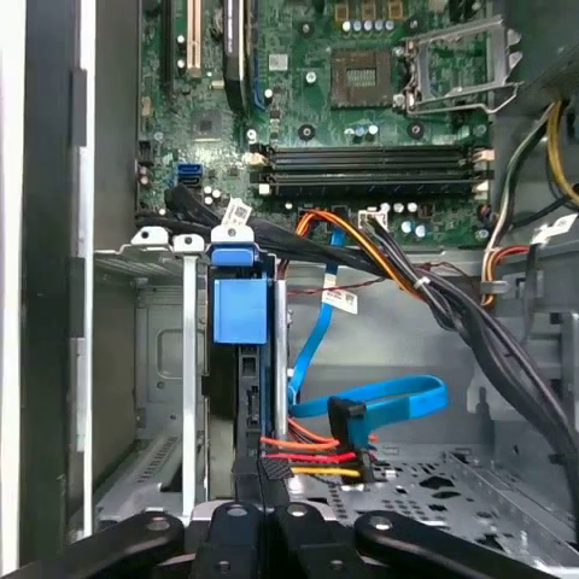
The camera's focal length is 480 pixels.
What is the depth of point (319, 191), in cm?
31.4
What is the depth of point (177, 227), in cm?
28.7
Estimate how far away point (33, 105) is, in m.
0.186
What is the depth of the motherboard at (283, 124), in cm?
33.4
